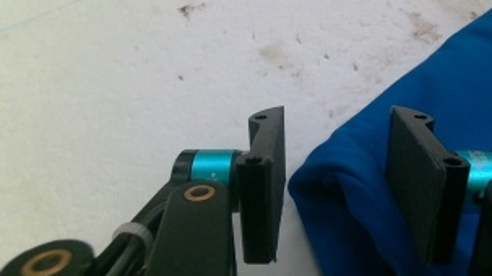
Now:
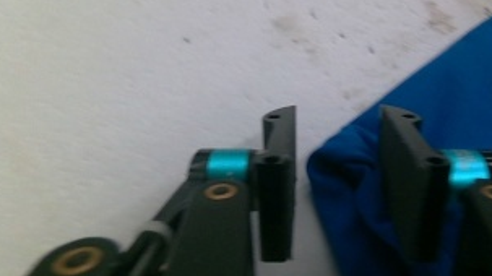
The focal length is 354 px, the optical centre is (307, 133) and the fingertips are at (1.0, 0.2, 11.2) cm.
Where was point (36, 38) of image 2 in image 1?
[51, 90]
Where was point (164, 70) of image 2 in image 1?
[161, 107]
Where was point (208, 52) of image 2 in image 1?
[200, 87]
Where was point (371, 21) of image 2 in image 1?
[354, 40]
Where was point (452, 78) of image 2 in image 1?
[440, 81]
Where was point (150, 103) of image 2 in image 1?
[148, 138]
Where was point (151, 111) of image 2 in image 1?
[149, 146]
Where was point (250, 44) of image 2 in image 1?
[239, 75]
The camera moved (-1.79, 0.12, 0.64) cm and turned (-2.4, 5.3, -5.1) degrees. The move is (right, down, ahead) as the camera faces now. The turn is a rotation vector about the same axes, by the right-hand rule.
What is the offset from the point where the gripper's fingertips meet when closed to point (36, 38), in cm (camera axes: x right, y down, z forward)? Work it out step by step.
Match in image 1: (51, 90)
Lens distortion: small
Corrected for the turn = (51, 90) rotated by (2.4, -5.3, 5.1) degrees = (1, 45)
Parallax in x = 1 - 36 = -35 px
Pixels from centre = 1 - 307 = -306 px
Depth = (focal length · move right - pixels from centre · move ahead) / parallax = (354 · (-1.79) - (-306) · 0.64) / (-35) = (-633.66 - (-195.84)) / (-35) = -437.82 / (-35) = 12.5 cm
Right of the camera = (x - centre x) · depth / focal length = (36 - 307) · 12.5 / 354 = -9.6 cm
Down from the camera = (y - centre y) · depth / focal length = (38 - 133) · 12.5 / 354 = -3.4 cm
From the fingertips = (right, down, depth) - fingertips = (-9.6, -3.4, 12.5) - (1.0, 0.2, 11.2) = (-10.6, -3.6, 1.3) cm
Between the fingers? no
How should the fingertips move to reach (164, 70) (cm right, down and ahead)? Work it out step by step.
Match in image 1: (161, 107)
Lens distortion: small
Corrected for the turn = (161, 107) rotated by (2.4, -5.3, 5.1) degrees = (124, 76)
Parallax in x = 124 - 164 = -40 px
Pixels from centre = 124 - 307 = -183 px
Depth = (focal length · move right - pixels from centre · move ahead) / parallax = (354 · (-1.79) - (-183) · 0.64) / (-40) = (-633.66 - (-117.12)) / (-40) = -516.54 / (-40) = 12.9 cm
Right of the camera = (x - centre x) · depth / focal length = (164 - 307) · 12.9 / 354 = -5.2 cm
Down from the camera = (y - centre y) · depth / focal length = (70 - 133) · 12.9 / 354 = -2.3 cm
From the fingertips = (right, down, depth) - fingertips = (-5.2, -2.3, 12.9) - (1.0, 0.2, 11.2) = (-6.2, -2.5, 1.7) cm
Between the fingers? no
